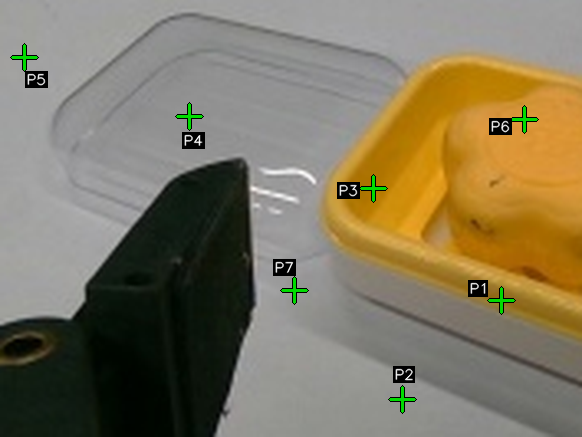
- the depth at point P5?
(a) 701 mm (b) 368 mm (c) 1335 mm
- b
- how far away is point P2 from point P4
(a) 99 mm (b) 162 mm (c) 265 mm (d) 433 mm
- b
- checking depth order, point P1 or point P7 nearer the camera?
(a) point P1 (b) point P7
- a
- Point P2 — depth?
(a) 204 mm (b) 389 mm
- a
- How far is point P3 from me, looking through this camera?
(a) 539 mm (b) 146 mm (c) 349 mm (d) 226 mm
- d
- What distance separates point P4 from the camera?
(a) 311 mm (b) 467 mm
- a
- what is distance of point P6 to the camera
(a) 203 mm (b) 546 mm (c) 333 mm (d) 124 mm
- a
